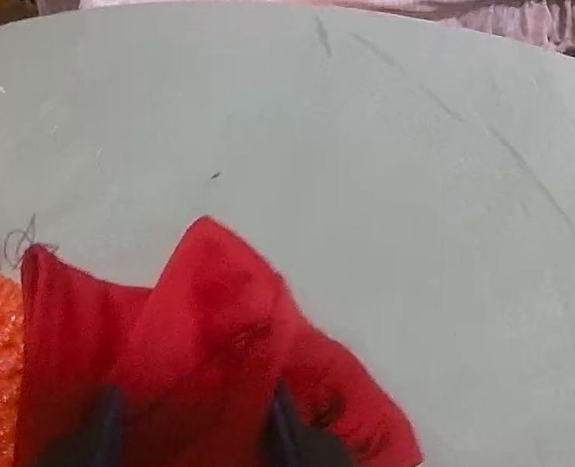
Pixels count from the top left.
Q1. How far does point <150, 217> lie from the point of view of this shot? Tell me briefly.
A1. Looks like 17.8cm.

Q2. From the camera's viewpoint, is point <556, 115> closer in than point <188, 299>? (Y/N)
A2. N

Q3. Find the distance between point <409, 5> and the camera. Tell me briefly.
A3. Roughly 54.2cm from the viewpoint.

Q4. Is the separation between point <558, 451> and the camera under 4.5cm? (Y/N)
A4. N

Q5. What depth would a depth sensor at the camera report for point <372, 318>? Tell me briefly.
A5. Maybe 14.4cm.

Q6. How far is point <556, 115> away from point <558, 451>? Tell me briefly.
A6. That's roughly 17.8cm.

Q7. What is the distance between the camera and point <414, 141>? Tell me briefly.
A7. Close to 20.5cm.

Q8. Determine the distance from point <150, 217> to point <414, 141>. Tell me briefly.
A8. Best guess: 11.9cm.

